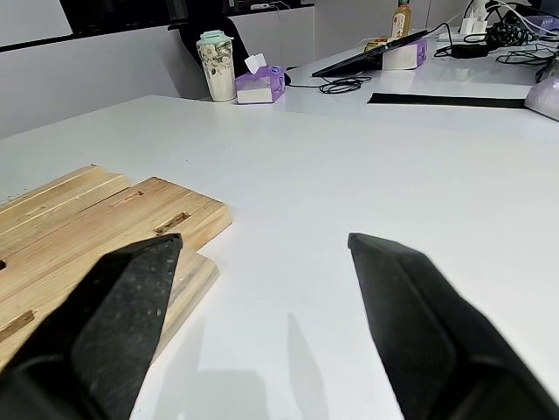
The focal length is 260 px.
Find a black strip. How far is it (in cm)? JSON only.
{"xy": [379, 98], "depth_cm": 56.5}
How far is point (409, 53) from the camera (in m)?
0.740
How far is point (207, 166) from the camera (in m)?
0.398
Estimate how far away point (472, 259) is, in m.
0.203
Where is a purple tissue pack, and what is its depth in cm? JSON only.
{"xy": [265, 87], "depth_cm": 63.2}
